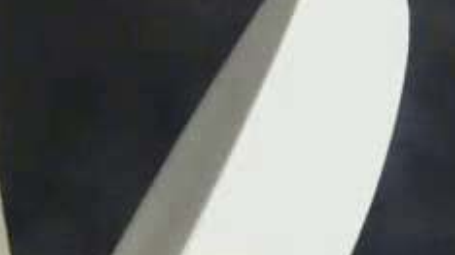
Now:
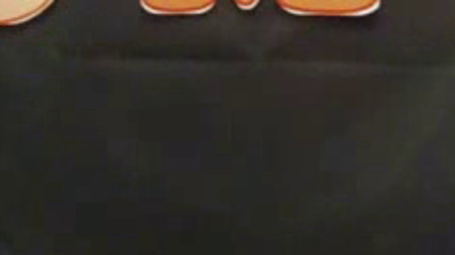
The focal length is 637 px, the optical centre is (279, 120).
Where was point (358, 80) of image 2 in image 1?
out of view
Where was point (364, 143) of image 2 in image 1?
out of view
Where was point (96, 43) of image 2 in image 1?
out of view
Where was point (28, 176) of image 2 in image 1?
out of view
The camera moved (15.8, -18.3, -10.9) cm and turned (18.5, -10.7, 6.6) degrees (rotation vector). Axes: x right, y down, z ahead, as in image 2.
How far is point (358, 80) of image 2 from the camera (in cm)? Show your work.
Same point in image 1: out of view, so can't triangulate
Depth ~ 97.8 cm
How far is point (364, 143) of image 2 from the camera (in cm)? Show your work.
Same point in image 1: out of view, so can't triangulate
Depth ~ 97.9 cm
